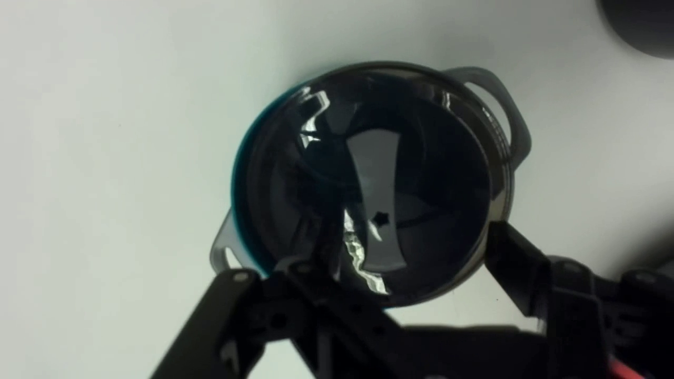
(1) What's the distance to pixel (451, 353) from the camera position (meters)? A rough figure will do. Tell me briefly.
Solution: The depth of pixel (451, 353) is 0.09 meters.
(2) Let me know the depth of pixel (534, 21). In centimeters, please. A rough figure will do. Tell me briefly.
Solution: In camera coordinates, pixel (534, 21) has a depth of 21 centimeters.
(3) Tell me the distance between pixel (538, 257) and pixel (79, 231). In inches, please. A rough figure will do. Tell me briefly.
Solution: distance from pixel (538, 257) to pixel (79, 231) is roughly 11 inches
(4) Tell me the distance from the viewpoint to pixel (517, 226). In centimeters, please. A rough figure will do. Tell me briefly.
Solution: The z-distance from the camera to pixel (517, 226) is 26 centimeters.
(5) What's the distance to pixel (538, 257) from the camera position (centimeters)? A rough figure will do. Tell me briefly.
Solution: Along the camera's viewing axis, pixel (538, 257) is 13 centimeters out.
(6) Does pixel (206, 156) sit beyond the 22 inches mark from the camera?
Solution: No.
